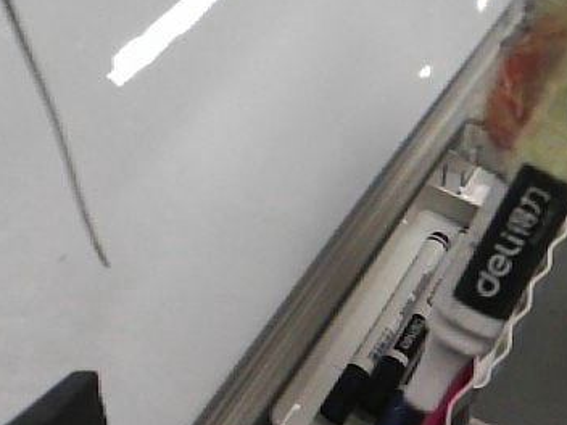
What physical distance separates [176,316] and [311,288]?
0.06 metres

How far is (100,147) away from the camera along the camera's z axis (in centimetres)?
25.7

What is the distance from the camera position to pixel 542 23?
0.470 ft

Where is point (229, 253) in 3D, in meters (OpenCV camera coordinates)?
(-0.019, 0.014, 0.277)

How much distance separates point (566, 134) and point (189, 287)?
0.16 metres

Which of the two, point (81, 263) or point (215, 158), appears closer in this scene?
point (81, 263)

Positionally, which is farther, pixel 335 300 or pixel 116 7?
pixel 335 300

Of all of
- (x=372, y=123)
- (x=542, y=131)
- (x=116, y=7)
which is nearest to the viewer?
(x=542, y=131)

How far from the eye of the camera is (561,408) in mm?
1163

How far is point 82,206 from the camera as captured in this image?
25.1 centimetres

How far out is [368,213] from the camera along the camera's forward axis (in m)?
0.32

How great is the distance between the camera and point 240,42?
300 millimetres

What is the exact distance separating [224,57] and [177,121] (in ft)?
0.11

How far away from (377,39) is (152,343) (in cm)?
16.8

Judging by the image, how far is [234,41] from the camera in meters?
0.30

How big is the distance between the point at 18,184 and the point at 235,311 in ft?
0.27

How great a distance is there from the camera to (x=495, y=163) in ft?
0.49

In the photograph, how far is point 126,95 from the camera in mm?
266

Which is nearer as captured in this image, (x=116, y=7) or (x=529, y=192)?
(x=529, y=192)

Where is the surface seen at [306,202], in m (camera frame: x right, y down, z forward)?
(0.009, -0.004, 0.301)

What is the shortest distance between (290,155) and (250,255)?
0.04 m

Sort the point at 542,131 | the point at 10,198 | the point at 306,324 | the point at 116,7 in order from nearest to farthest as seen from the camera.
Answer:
the point at 542,131, the point at 10,198, the point at 116,7, the point at 306,324

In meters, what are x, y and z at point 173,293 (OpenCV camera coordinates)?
(-0.036, 0.026, 0.262)
